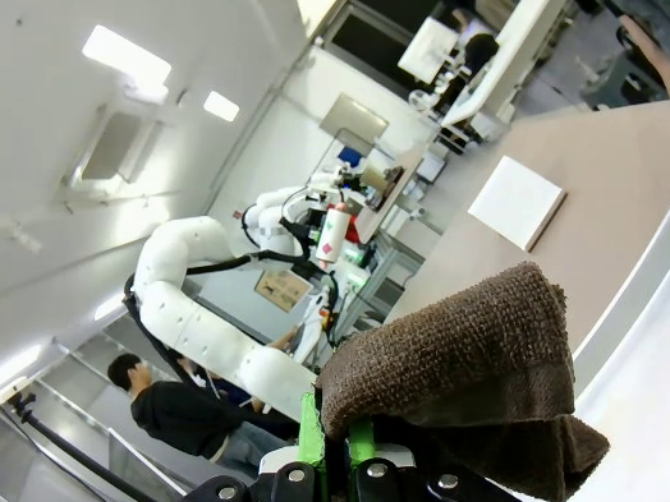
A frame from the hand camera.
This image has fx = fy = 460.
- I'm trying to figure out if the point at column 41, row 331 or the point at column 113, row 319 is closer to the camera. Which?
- the point at column 41, row 331
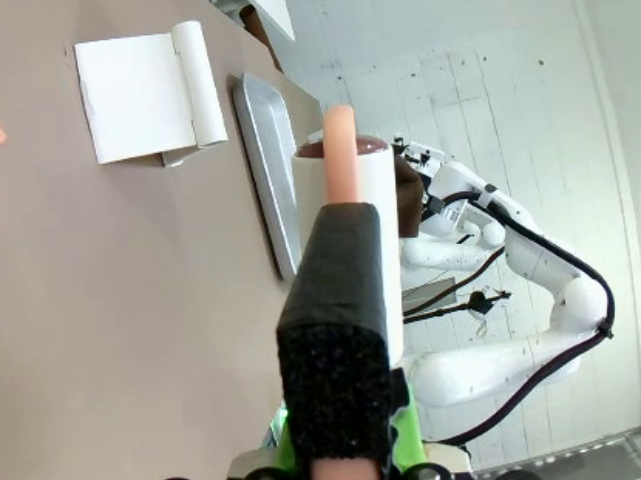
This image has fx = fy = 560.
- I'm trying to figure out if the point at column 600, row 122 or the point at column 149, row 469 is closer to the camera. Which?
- the point at column 149, row 469
